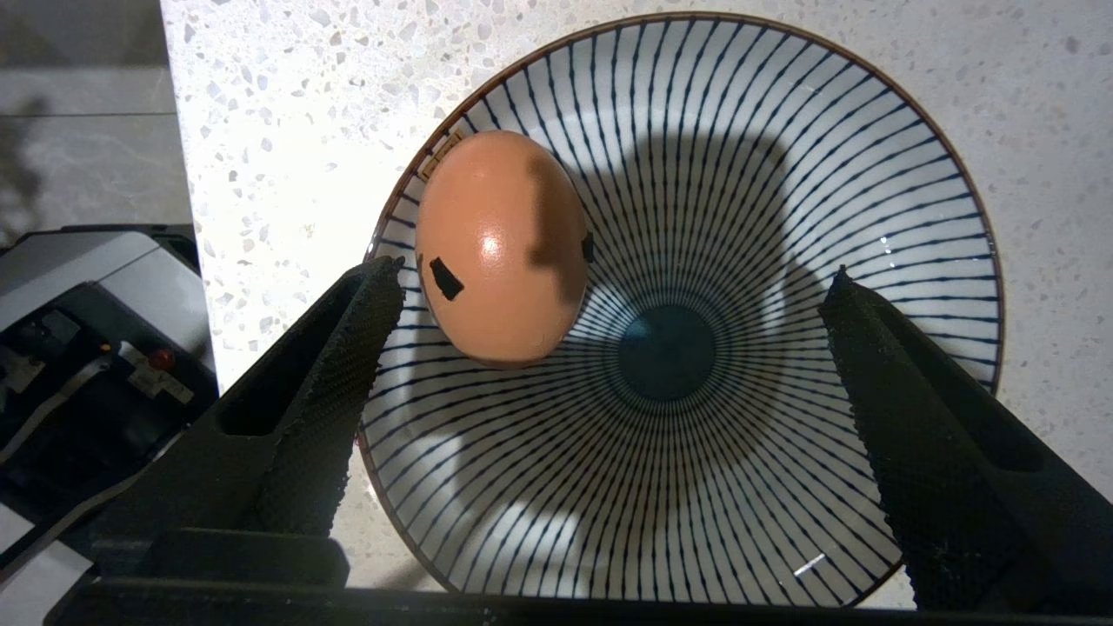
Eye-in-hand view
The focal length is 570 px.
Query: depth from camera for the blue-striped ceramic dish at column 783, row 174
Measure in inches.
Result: About 6.1 in from the camera.
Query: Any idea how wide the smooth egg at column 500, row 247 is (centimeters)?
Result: Maybe 4.0 cm.
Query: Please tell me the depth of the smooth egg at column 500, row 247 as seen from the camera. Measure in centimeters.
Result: Around 12.1 cm.
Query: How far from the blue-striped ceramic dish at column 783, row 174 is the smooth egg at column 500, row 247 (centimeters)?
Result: Just about 8.6 cm.
